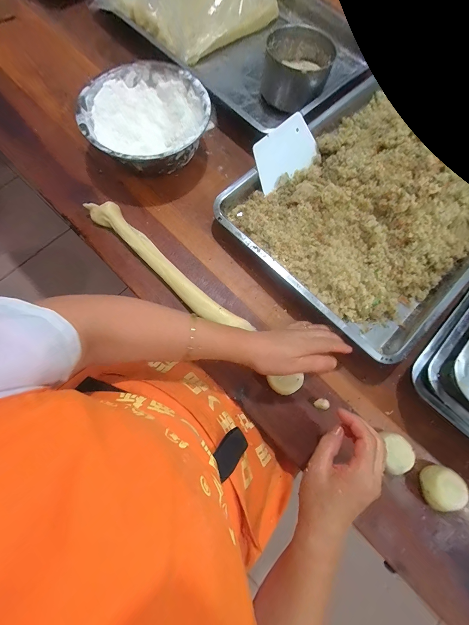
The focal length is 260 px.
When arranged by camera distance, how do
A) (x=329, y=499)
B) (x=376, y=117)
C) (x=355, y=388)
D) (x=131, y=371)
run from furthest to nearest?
(x=376, y=117), (x=355, y=388), (x=131, y=371), (x=329, y=499)

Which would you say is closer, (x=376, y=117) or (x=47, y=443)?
(x=47, y=443)

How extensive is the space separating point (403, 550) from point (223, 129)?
2.715 feet

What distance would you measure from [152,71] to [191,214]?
10.79 inches

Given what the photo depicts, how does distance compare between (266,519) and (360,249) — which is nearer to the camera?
(266,519)

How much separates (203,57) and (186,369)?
0.680 meters

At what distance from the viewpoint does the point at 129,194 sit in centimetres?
50.6

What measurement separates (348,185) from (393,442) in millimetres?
411

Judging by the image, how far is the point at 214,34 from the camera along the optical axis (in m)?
0.578

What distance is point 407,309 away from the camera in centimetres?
44.3

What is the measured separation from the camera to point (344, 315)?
436 millimetres

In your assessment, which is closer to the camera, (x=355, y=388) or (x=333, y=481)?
(x=333, y=481)

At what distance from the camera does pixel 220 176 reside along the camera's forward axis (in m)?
0.522

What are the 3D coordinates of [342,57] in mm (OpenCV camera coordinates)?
(253, -597, 610)

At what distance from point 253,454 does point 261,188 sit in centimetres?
45.1

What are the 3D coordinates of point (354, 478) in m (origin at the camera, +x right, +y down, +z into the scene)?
(0.126, 0.174, 0.273)

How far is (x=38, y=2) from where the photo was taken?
631 millimetres

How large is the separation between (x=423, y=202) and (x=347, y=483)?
420 mm

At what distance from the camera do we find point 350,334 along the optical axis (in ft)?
1.256

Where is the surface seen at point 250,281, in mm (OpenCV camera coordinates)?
(28, -54, 460)

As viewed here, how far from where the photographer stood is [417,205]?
1.357 feet

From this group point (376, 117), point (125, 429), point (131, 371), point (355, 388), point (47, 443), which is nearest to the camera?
point (47, 443)

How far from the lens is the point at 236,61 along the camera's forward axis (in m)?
0.606
